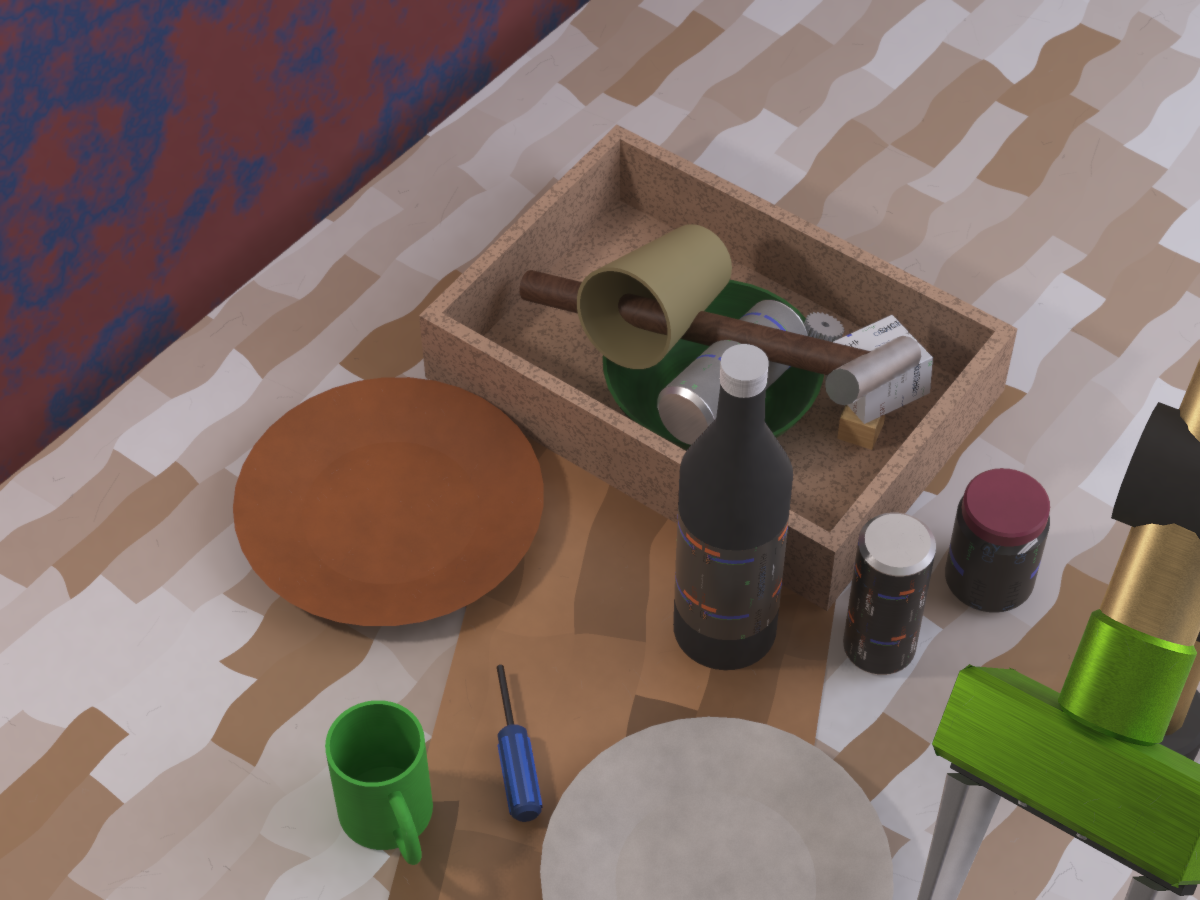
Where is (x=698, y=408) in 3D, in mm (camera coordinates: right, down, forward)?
(72, -30, 1658)

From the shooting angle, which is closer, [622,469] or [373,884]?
[373,884]

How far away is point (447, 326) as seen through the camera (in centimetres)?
173.8

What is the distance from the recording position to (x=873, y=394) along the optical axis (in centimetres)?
171.0

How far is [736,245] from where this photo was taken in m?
1.862

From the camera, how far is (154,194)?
5.950 feet

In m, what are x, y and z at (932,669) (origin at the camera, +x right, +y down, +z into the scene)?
(0.241, 0.159, 1.637)

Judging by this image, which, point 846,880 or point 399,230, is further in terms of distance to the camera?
point 399,230

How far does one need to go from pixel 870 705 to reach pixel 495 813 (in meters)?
0.280

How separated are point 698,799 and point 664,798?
0.93 inches

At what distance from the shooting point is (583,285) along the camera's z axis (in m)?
1.705

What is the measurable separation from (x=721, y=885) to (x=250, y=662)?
1.252 feet

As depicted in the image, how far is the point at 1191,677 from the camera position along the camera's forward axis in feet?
4.933

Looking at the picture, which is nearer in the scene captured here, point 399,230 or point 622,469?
point 622,469

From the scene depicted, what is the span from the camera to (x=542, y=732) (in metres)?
1.604

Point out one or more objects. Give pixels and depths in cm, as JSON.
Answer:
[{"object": "mug", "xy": [375, 757], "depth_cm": 157.1}, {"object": "cup", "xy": [676, 284], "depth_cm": 169.0}]

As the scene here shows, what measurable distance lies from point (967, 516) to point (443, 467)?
408 mm

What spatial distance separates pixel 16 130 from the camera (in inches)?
64.74
